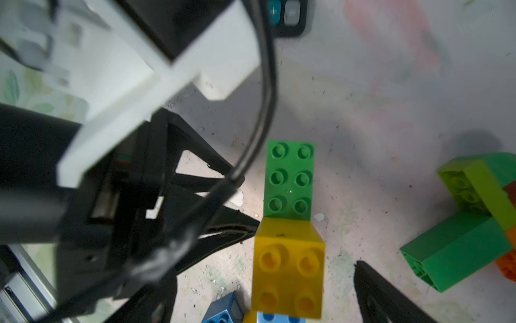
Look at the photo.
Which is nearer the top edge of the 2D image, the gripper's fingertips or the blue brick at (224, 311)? The gripper's fingertips are nearer the top of the 2D image than the blue brick at (224, 311).
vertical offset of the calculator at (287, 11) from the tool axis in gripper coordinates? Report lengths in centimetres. The TCP, moving up or down in the end effector's frame to center on the calculator at (287, 11), needs to go 14 centimetres up.
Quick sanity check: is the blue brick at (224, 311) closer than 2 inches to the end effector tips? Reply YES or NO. NO
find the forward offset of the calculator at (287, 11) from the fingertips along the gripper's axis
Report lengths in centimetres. It's 20 centimetres.
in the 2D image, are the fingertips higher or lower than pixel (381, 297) The fingertips are higher in the 2D image.
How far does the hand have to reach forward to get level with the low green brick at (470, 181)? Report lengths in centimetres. 9 centimetres ahead.
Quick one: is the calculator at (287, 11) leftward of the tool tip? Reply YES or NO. NO
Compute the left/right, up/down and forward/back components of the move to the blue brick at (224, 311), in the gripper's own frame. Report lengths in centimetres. Move 4 centimetres to the left, 12 centimetres down and 4 centimetres forward.
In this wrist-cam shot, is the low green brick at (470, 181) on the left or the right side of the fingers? Should be right.
